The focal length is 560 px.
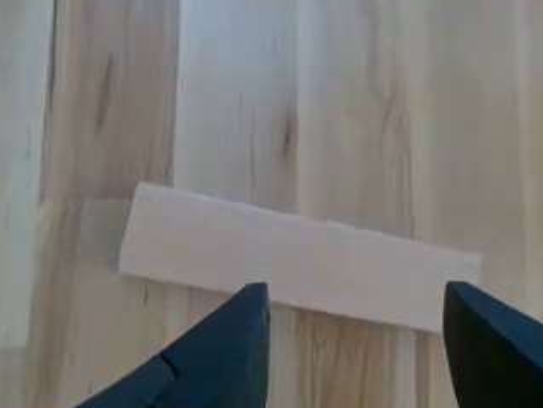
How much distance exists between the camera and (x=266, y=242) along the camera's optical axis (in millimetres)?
188

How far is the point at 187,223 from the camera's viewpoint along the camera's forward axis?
0.612 feet

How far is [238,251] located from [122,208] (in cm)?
4.4

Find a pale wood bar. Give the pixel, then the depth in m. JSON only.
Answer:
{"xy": [297, 273], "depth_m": 0.190}

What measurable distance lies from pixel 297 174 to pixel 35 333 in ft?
0.339

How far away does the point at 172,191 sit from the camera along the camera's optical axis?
7.50 inches

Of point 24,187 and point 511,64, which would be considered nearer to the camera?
point 24,187

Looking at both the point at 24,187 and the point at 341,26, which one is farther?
the point at 341,26

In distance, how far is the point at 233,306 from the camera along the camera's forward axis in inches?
3.69

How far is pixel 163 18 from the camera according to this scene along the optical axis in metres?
0.207

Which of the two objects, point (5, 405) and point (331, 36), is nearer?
point (5, 405)

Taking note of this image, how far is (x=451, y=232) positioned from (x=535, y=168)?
4.6 cm

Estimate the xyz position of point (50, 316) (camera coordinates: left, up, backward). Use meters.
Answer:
(0.072, -0.037, -0.186)

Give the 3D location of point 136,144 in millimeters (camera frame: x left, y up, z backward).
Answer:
(47, 21, -199)

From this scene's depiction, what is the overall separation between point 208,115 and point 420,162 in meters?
0.082

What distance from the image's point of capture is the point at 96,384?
7.26 inches

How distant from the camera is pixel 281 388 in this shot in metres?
0.192

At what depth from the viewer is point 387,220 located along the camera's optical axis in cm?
20.6
